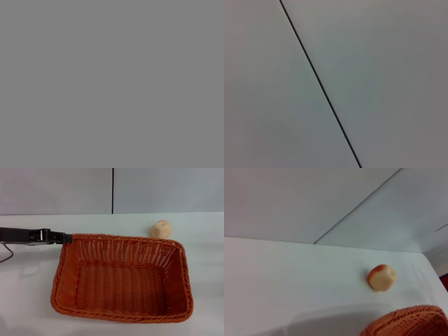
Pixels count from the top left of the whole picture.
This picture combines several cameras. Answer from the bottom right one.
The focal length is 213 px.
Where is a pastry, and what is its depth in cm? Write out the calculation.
Pixel: (383, 277)
Edges: (371, 288), (391, 268)
Apparent span = √((391 - 371)² + (288 - 268)²) = 28 px
Physical span ≈ 6.0 cm
Depth = focal length · physical span / apparent span = 213 · 6.0 / 28 = 45.6 cm
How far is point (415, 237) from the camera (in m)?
0.602
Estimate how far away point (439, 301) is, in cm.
68.4
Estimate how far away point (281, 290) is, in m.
0.301
